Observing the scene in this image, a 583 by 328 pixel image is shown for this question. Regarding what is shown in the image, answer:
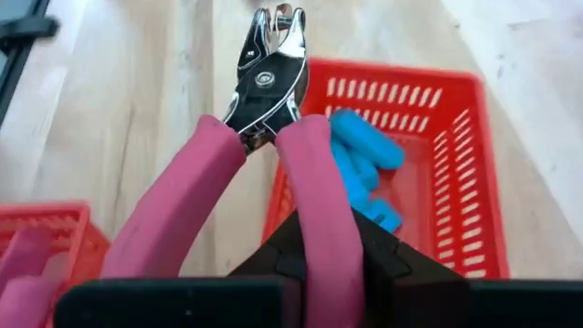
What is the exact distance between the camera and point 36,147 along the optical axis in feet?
0.804

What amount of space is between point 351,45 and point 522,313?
27.6 cm

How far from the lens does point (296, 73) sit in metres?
0.097

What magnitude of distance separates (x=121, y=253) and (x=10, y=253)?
0.469ft

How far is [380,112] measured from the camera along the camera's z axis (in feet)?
0.710

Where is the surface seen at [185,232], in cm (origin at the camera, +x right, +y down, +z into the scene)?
(-2.9, 1.9, 8.1)

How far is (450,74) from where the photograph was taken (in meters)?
0.185

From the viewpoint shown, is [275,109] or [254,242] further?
[254,242]

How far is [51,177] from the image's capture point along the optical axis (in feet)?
0.757

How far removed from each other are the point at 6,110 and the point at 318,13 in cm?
30.1

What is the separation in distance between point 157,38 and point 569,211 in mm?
369

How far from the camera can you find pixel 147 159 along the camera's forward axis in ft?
0.766

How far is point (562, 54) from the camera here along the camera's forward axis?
10.32 inches

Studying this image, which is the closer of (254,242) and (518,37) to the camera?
(254,242)

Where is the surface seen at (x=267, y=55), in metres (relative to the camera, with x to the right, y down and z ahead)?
(-0.008, -0.037, 0.103)

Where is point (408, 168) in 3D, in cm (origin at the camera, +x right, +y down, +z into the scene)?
(8.5, 0.3, 21.7)

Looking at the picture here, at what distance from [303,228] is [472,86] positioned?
16.6 centimetres

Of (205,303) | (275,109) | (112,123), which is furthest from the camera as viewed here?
(112,123)

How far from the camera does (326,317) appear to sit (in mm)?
63

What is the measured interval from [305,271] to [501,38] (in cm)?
31.7

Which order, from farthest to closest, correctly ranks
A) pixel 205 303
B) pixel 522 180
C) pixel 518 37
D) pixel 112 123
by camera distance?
pixel 518 37
pixel 112 123
pixel 522 180
pixel 205 303

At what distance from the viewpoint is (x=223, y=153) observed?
0.085 metres

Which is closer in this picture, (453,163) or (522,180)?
(453,163)
